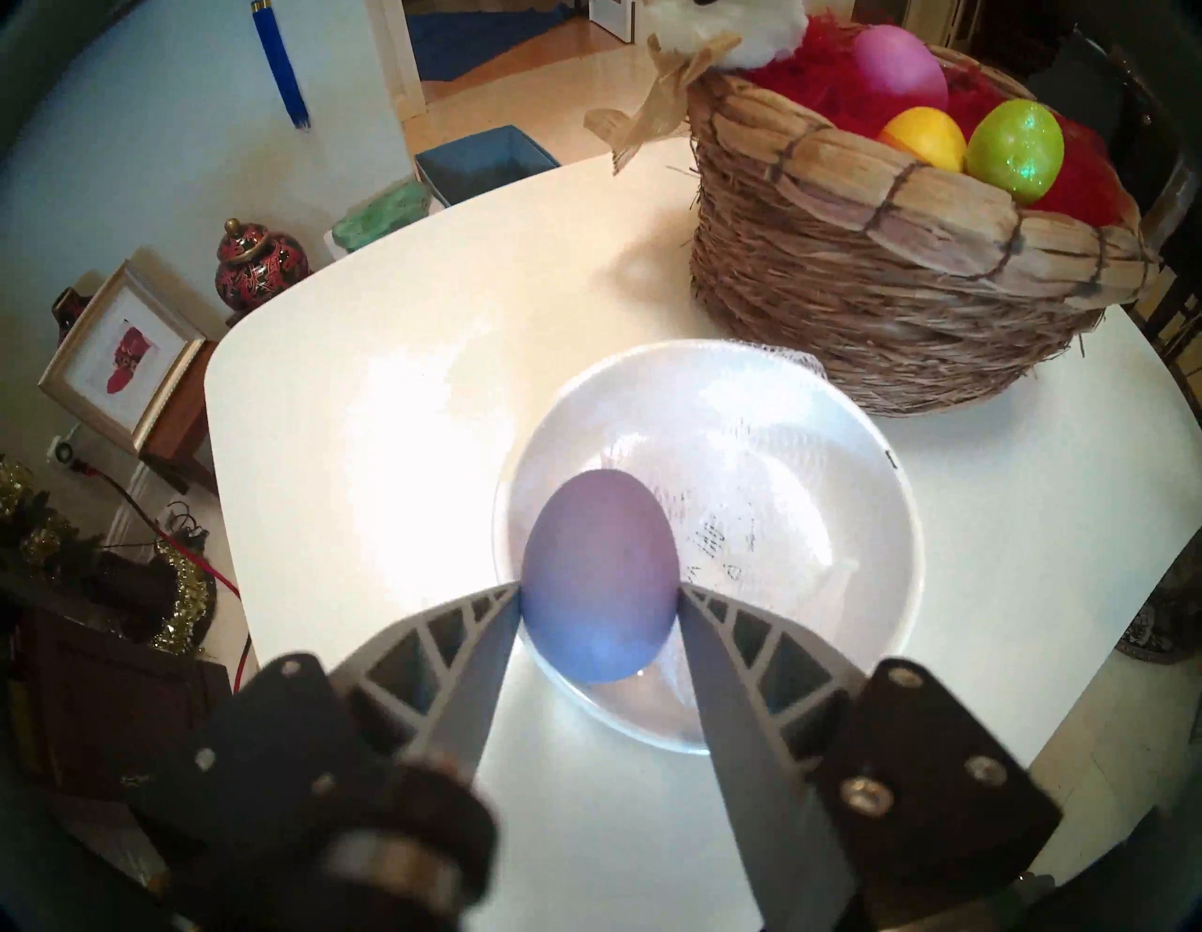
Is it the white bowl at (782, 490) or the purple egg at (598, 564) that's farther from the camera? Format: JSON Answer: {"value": "white bowl"}
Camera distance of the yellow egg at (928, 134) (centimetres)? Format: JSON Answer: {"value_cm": 13.8}
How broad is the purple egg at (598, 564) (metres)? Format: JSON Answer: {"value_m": 0.043}
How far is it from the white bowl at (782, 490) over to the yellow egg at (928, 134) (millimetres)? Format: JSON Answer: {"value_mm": 146}
